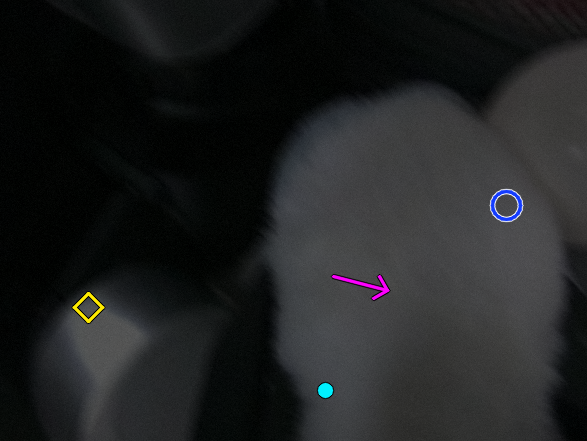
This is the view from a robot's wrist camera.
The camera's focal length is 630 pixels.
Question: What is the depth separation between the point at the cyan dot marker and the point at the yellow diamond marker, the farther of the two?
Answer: 16.9 centimetres

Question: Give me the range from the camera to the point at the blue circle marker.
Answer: 7.0 centimetres

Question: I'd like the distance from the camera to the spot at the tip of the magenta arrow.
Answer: 6.5 centimetres

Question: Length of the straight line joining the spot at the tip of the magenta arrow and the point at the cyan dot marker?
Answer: 1.2 centimetres

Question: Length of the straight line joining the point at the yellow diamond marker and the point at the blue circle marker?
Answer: 19.3 centimetres

